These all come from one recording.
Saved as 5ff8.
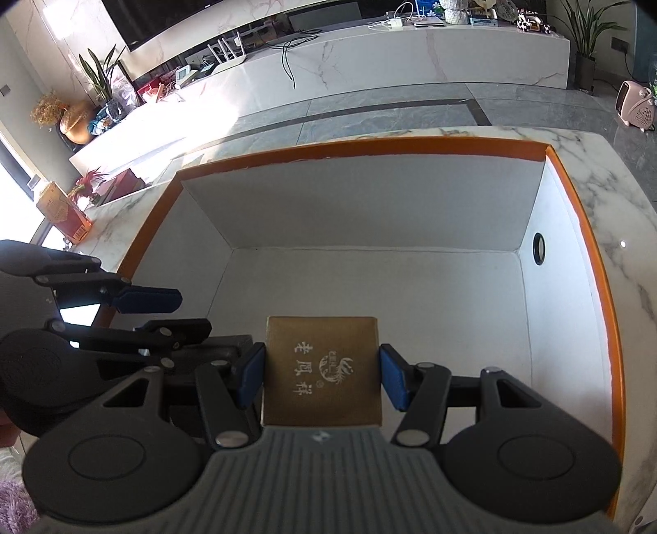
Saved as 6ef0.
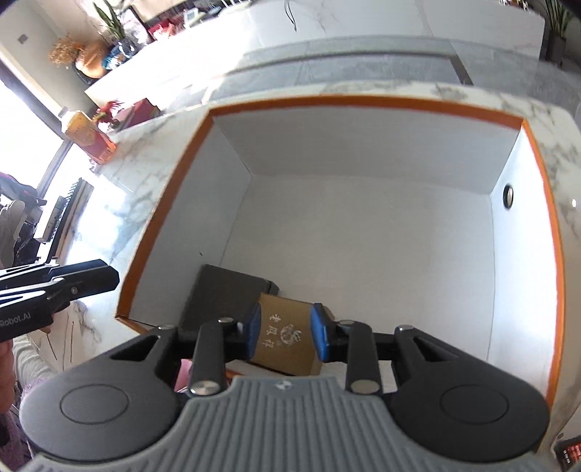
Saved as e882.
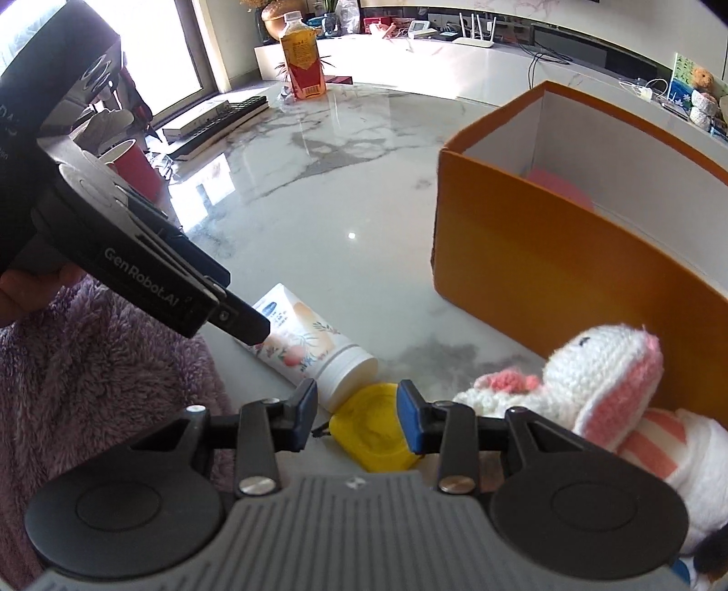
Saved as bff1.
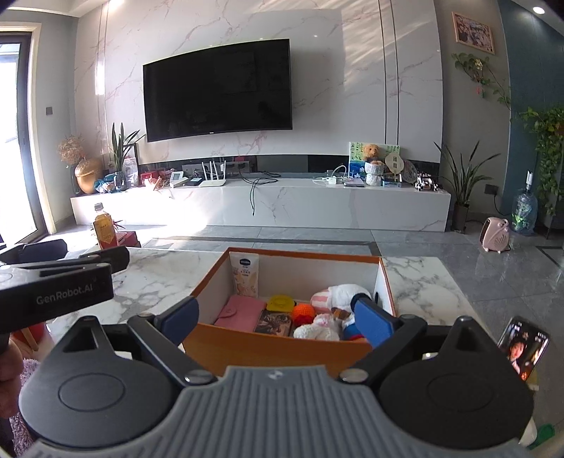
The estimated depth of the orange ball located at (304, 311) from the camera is 43.5 cm.
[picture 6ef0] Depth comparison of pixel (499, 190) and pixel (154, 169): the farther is pixel (154, 169).
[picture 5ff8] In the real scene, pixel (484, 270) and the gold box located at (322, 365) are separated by 17.7 cm, point to point.
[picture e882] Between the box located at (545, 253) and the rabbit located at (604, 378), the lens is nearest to the rabbit.
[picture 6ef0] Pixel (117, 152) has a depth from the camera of 51.4 cm.
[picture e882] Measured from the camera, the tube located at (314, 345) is 19.6 cm away.
